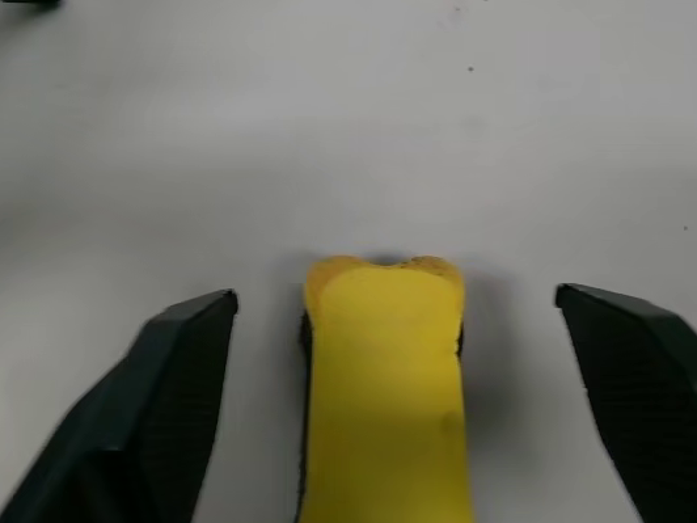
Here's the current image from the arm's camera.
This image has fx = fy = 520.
The photo places the spot at pixel x=191, y=316 at a depth of 3.2 in.
The photo places the spot at pixel x=409, y=226 at a depth of 5.4 in.
The photo places the spot at pixel x=385, y=223 at a depth of 5.4 in.
The photo places the eraser @ x=384, y=395 at a depth of 4.0 in.
